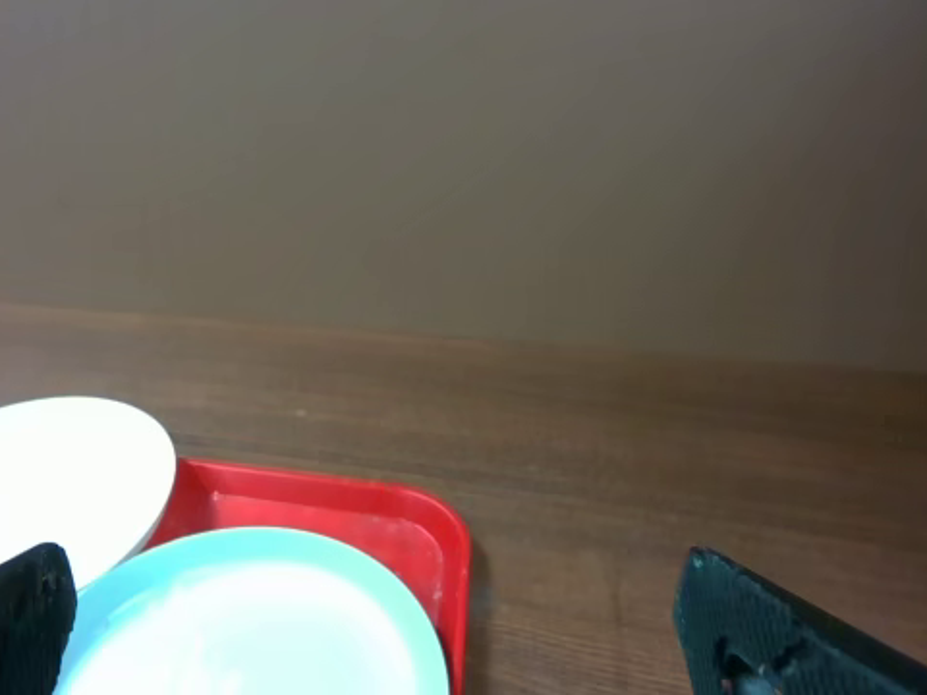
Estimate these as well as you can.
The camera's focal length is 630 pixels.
Question: Which side, left or right, should the arm veer to avoid clipping the white plate at (x=43, y=472)?
Answer: right

Question: If an object at the centre and the white plate at (x=43, y=472) were listed from left to right, would the white plate at (x=43, y=472) be listed before or after the centre object?
Answer: before

